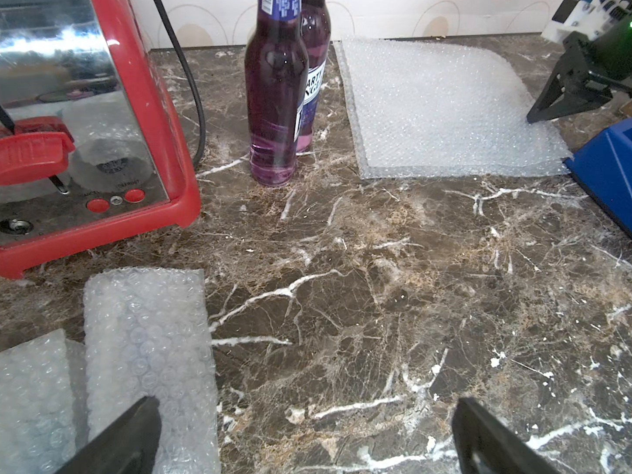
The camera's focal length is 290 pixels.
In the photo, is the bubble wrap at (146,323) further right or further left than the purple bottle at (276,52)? Left
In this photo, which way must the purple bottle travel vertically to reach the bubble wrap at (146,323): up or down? Down
